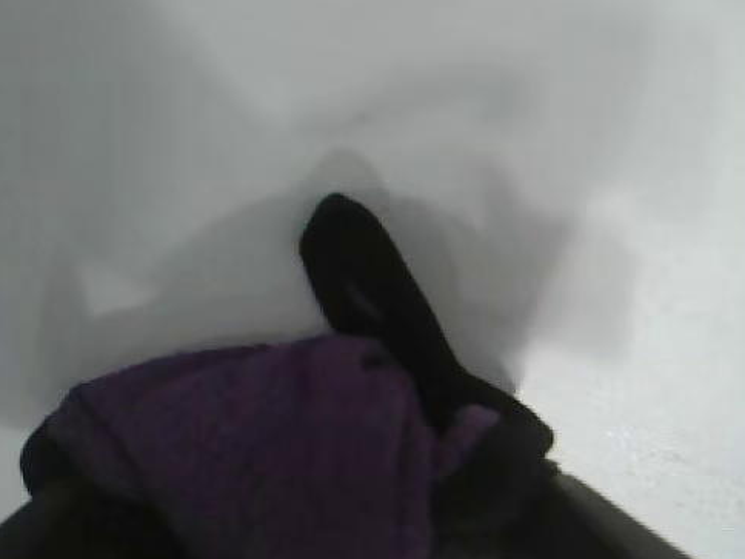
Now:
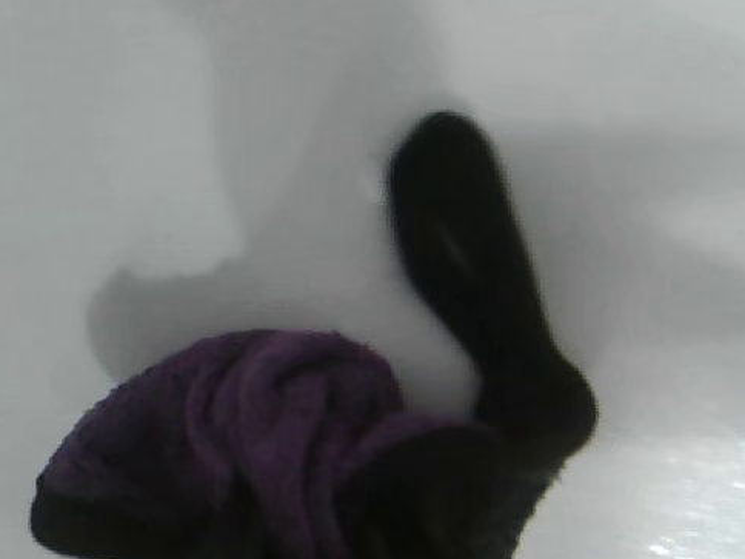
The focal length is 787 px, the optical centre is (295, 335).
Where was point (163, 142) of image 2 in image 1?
out of view
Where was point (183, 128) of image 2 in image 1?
out of view
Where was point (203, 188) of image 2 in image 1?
out of view
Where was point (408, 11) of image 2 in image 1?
out of view
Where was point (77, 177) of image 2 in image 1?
out of view
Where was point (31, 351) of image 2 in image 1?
out of view
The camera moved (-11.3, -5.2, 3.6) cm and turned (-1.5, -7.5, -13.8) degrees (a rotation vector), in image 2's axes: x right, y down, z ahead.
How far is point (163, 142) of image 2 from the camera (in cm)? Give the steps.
Match in image 1: out of view, so can't triangulate
Estimated depth ≈ 13.8 cm
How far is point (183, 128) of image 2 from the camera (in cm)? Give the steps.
Match in image 1: out of view, so can't triangulate
Estimated depth ≈ 13.7 cm
